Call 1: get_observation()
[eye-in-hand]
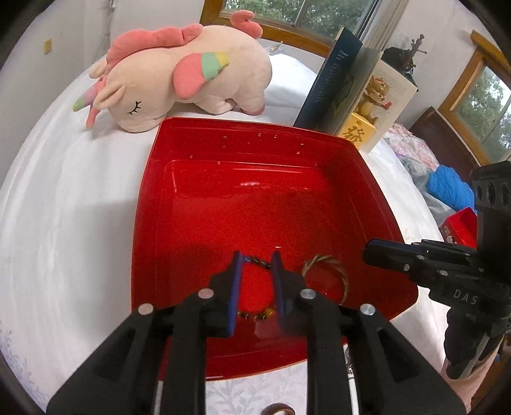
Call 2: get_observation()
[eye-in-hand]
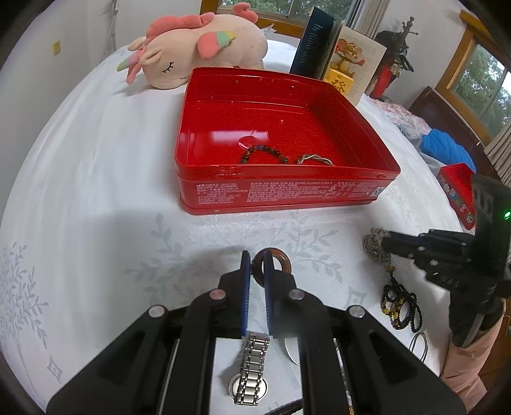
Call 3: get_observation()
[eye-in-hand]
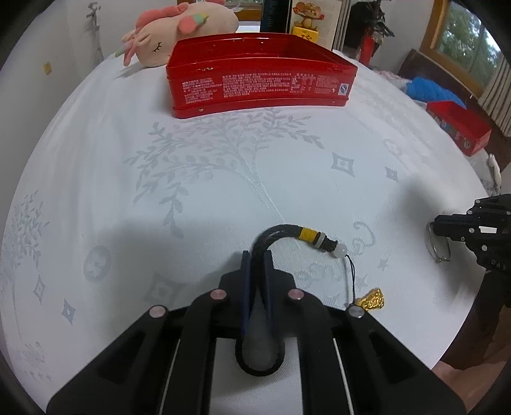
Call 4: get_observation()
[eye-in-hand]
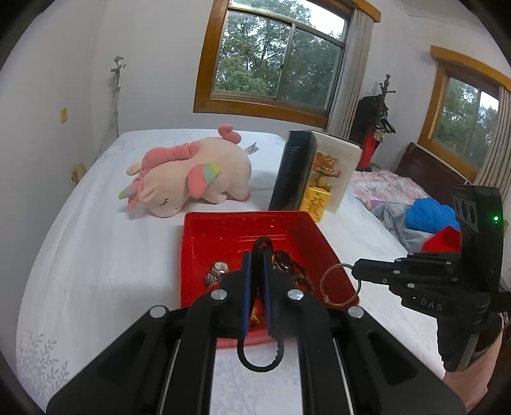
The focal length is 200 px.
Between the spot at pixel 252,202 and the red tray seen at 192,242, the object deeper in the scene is the spot at pixel 252,202.
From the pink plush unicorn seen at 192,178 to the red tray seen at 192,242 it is 128 mm.
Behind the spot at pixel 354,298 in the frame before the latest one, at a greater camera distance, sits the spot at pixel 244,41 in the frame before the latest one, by 180 mm.
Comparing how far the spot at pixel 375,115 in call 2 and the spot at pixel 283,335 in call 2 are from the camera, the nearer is the spot at pixel 283,335 in call 2.
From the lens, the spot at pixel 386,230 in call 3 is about 141 mm away.
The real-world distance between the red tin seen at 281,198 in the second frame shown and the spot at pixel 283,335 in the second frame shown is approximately 134 mm.
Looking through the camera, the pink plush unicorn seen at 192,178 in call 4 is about 370 mm away.
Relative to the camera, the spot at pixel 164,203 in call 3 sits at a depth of 145 mm.
